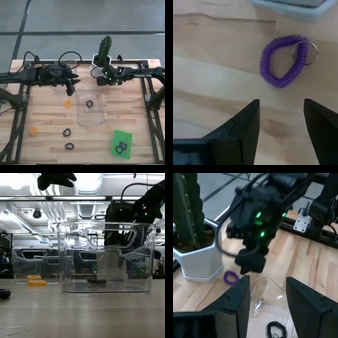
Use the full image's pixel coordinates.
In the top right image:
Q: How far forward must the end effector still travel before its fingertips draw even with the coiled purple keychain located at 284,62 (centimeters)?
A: Approx. 5 cm.
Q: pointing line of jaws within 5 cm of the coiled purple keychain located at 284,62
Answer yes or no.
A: Yes.
